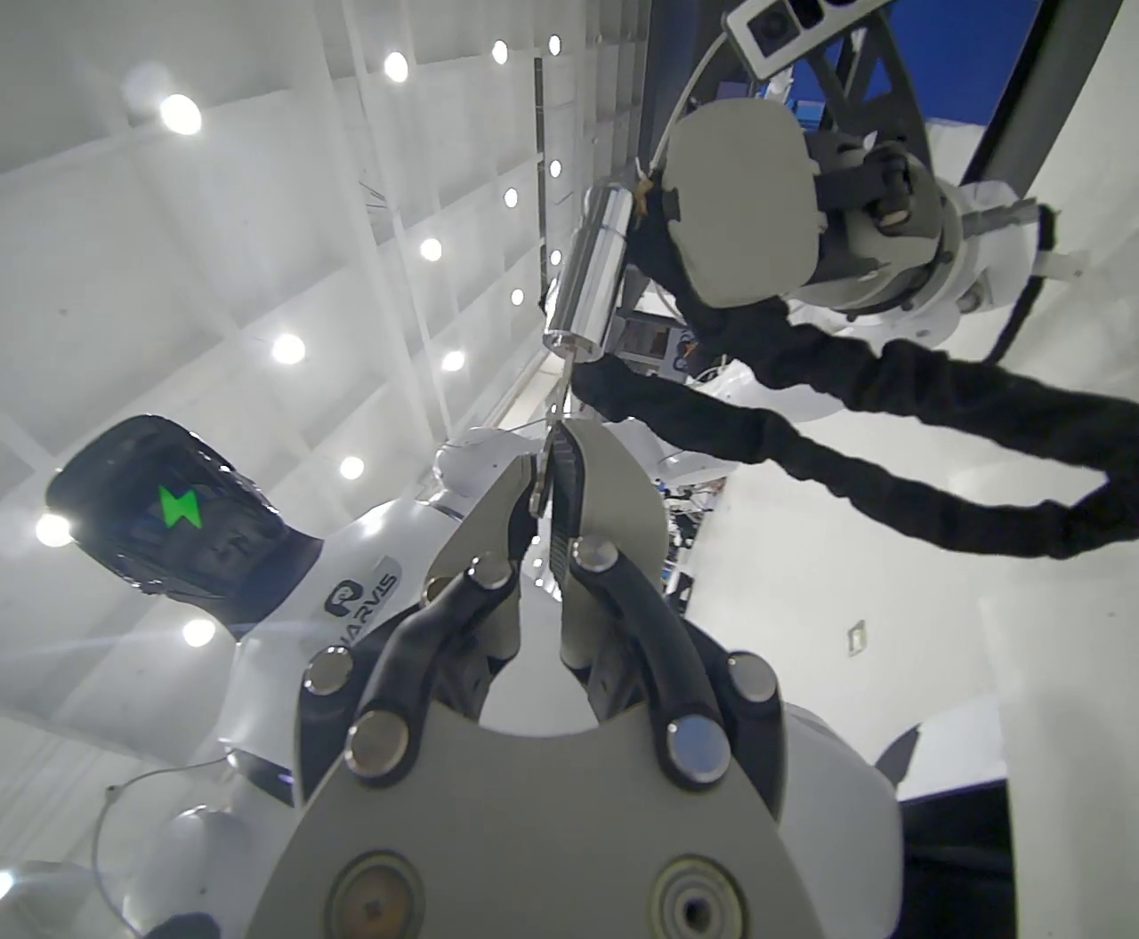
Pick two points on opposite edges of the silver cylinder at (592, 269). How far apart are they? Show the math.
Actual span ≈ 1.6 cm
Endpoints: (566, 263), (620, 276)
Apparent span = √((620 − 566)² + (276 − 263)²) = 56 px
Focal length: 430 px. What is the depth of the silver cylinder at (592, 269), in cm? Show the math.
Depth = focal length × actual span ÷ apparent span = 430 × 1.6 ÷ 56 = 12.3 cm
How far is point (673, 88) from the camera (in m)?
0.813
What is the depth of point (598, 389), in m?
0.160
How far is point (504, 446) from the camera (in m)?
0.537
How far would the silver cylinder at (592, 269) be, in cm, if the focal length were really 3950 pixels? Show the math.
Depth = focal length × actual span ÷ apparent span = 3950 × 1.6 ÷ 56 = 112.9 cm
